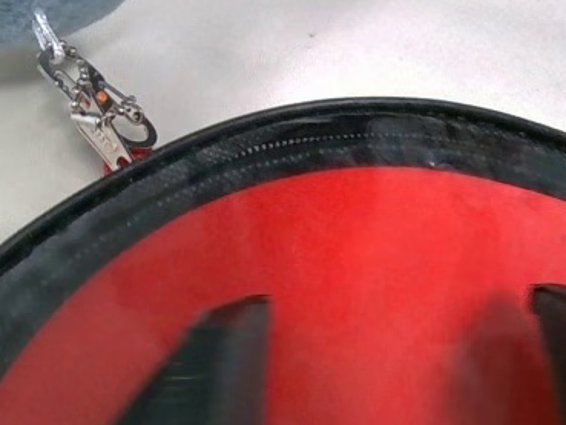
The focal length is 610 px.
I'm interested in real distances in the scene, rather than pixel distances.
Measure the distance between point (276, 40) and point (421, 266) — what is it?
10.0cm

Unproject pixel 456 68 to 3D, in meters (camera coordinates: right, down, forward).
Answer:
(0.053, -0.044, 0.181)

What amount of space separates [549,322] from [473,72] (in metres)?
0.10

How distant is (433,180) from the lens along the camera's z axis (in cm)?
13.0

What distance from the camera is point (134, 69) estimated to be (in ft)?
0.57

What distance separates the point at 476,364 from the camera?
0.342 feet

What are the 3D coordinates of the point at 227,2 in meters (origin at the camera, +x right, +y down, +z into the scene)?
(-0.017, -0.068, 0.203)

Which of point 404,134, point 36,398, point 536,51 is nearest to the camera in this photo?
point 36,398

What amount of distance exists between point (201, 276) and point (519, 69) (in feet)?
0.40

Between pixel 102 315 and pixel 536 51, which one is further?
pixel 536 51

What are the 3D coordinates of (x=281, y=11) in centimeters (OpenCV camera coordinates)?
(0.0, -6.5, 20.1)

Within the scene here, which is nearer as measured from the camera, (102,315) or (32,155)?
(102,315)

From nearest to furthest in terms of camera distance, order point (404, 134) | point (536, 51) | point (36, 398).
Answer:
point (36, 398)
point (404, 134)
point (536, 51)

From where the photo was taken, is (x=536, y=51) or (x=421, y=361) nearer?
(x=421, y=361)

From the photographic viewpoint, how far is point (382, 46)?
18.8 centimetres

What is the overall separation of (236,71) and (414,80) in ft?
0.17

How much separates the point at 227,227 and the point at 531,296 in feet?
0.20

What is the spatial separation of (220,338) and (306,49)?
122mm

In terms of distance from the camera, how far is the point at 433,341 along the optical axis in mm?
108

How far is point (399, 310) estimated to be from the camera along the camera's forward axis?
112mm

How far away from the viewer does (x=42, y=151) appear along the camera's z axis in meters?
0.15

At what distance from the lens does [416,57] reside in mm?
184

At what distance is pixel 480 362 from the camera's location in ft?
0.34
